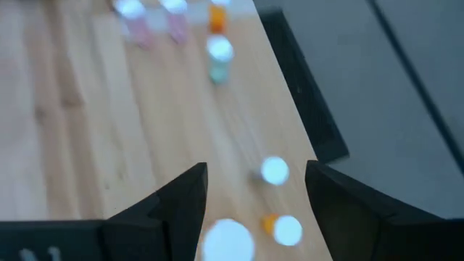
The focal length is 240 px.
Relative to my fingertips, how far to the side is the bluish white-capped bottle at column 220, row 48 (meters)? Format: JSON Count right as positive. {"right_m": -0.028}
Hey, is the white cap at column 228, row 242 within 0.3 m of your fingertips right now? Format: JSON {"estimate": true}
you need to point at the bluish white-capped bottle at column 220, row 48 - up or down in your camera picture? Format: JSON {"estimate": "up"}
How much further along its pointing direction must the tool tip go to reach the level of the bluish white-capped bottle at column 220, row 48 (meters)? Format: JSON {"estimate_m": 0.176}
